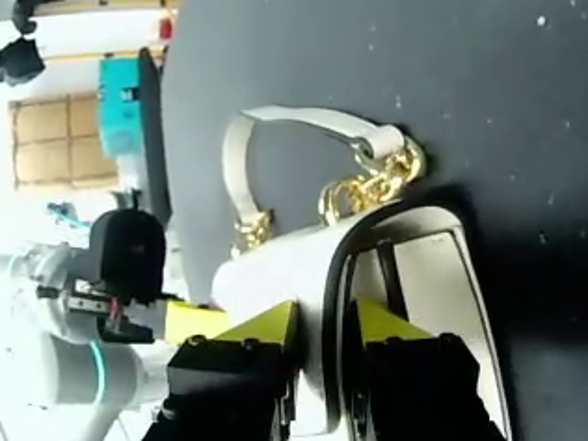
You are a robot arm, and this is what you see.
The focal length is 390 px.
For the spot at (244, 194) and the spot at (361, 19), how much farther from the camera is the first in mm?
~152 millimeters

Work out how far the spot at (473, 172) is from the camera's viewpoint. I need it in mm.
~111 millimeters

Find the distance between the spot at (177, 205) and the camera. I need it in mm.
~669 millimeters

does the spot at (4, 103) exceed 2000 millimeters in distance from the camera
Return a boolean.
true

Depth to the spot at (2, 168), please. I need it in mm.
~2599 millimeters

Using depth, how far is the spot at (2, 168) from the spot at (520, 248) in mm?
~3540 millimeters

